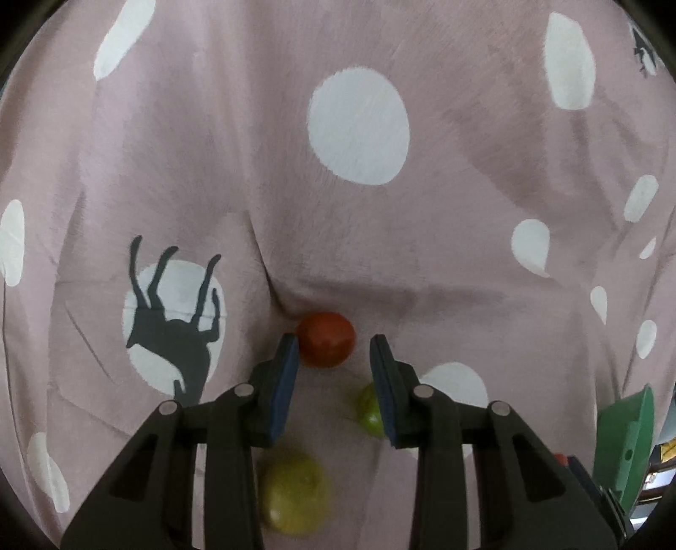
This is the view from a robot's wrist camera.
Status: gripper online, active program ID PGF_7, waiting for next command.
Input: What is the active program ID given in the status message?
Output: PGF_7
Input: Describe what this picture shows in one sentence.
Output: A black two-fingered gripper is held over a pinkish cloth with white spots and dark animal silhouettes, with a small round red item near its fingertips, yellow and green round items close by, and a green container at the right edge.
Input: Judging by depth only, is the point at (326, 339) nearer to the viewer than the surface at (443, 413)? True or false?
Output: False
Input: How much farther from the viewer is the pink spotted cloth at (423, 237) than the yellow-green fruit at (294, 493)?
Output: 6.2cm
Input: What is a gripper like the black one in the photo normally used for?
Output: Grasping and picking up objects
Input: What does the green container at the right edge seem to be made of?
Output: It seems to be made of plastic.
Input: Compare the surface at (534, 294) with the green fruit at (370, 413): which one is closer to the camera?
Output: The green fruit at (370, 413)
